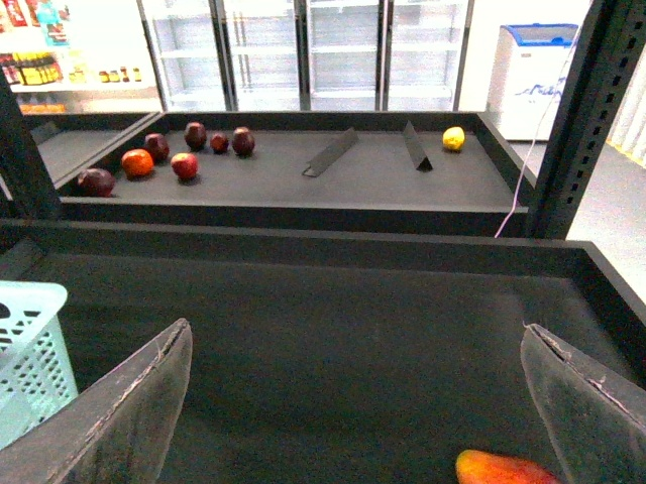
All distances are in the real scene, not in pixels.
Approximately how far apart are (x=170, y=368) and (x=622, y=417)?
8.6 centimetres

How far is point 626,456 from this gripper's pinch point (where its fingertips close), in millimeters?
56

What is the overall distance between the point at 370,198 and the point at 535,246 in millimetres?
434

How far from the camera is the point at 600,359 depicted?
61.3 cm

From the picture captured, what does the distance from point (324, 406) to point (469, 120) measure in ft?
4.329

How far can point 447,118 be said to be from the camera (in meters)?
1.521

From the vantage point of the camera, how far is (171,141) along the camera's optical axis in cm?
148.6

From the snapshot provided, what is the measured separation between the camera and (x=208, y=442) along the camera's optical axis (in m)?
0.507

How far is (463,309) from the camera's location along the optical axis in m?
0.715

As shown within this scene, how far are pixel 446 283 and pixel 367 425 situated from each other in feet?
1.139

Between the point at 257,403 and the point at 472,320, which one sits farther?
the point at 472,320

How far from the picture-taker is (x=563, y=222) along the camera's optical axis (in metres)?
0.772

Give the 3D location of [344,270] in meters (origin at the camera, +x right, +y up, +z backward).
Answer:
(0.044, -0.049, -0.816)

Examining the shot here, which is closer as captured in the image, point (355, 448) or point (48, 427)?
point (48, 427)

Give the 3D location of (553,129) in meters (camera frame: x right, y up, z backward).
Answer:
(0.421, 0.214, -0.728)

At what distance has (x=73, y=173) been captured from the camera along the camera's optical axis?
3.541ft

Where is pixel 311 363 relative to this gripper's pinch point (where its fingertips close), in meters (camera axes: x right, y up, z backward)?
(-0.025, -0.157, -0.515)

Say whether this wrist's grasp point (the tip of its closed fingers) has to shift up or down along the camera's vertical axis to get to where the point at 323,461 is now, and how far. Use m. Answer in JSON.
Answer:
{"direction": "down", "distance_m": 0.239}

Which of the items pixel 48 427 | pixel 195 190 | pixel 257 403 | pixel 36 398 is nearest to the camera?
pixel 48 427

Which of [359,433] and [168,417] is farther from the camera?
[359,433]

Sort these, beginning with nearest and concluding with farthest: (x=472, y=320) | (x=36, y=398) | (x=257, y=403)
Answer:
(x=36, y=398) → (x=257, y=403) → (x=472, y=320)

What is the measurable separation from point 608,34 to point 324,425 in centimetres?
70.0

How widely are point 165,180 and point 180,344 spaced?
1200 mm

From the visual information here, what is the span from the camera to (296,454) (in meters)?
0.494

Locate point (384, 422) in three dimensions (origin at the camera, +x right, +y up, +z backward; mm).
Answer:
(81, -233, -528)

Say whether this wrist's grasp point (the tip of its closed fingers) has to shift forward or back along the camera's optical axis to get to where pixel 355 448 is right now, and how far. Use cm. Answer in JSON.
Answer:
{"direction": "forward", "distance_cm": 39.8}

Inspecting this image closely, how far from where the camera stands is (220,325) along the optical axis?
0.688m
